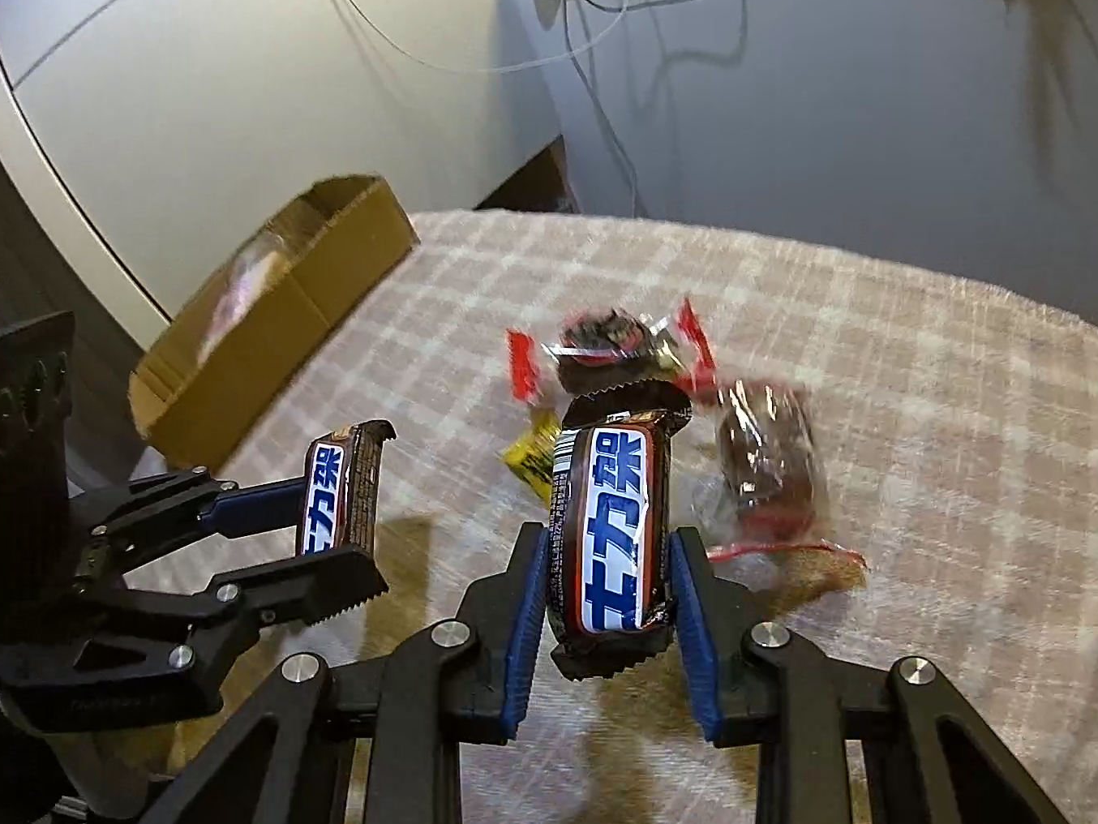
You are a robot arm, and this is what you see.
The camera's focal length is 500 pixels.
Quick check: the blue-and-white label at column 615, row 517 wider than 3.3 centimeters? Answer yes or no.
no
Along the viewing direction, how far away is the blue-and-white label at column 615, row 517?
around 11.2 centimeters
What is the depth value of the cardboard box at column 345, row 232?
around 29.9 centimeters
